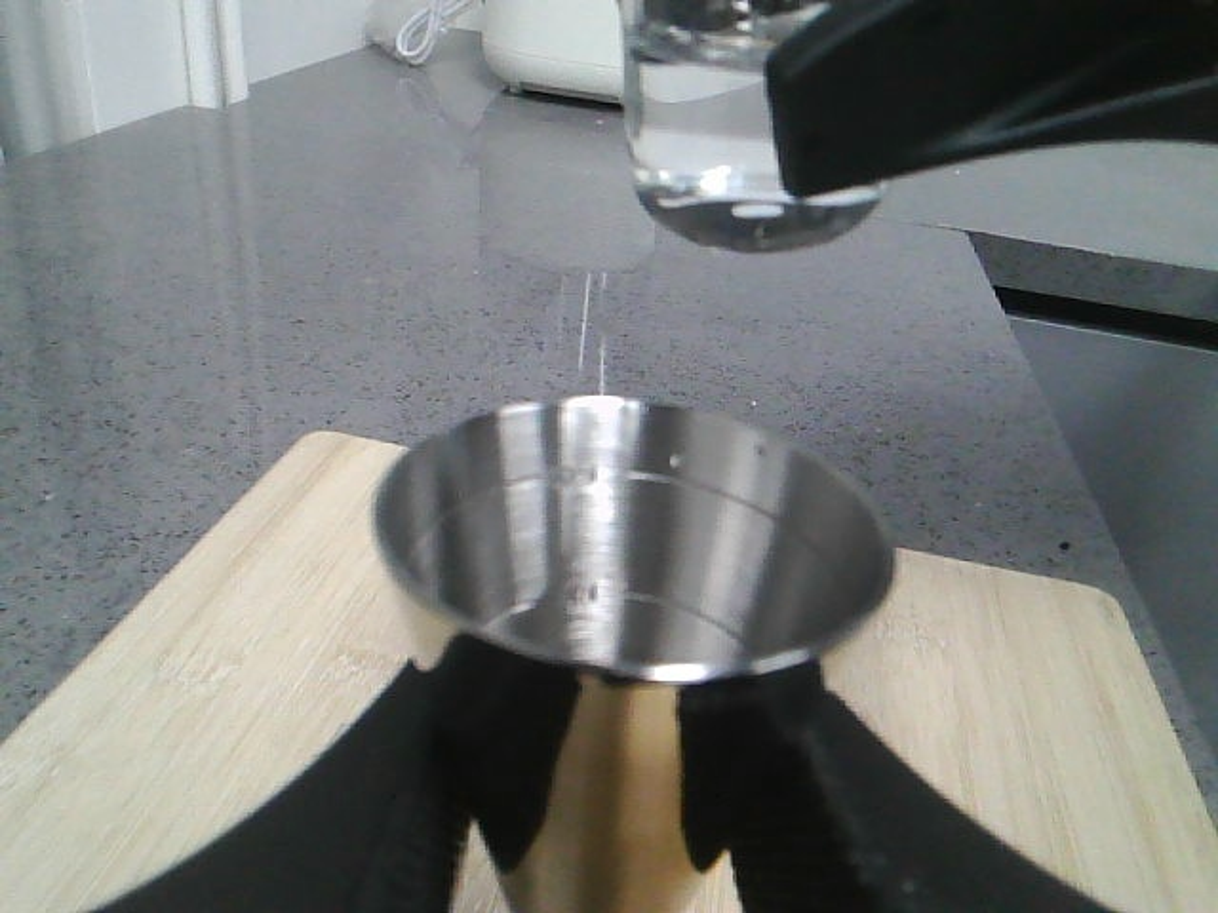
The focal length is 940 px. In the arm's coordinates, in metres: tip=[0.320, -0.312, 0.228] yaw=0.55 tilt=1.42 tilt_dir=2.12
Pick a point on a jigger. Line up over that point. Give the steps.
Jigger: pixel (634, 539)
Spot straight below the gripper: (606, 685)
Error right in the picture ≈ 0.001 m
Error up in the picture ≈ 0.004 m
Picture right, in the arm's axes = (cos(yaw), sin(yaw)) = (cos(0.55), sin(0.55)) = (0.853, 0.523)
Picture up, in the arm's axes = (-sin(yaw), cos(yaw)) = (-0.523, 0.853)
Move = error right × picture right + error up × picture up = 0.001 × (0.853, 0.523) + 0.004 × (-0.523, 0.853) = (-0.001, 0.004) m
Target = tip + move = (0.320, -0.312) + (-0.001, 0.004) = (0.319, -0.308) m
Distance to move = √((-0.001)² + 0.004²) = 0.004 m
Already lined up (within 0.02 m)? 0.004 < 0.02, so yes
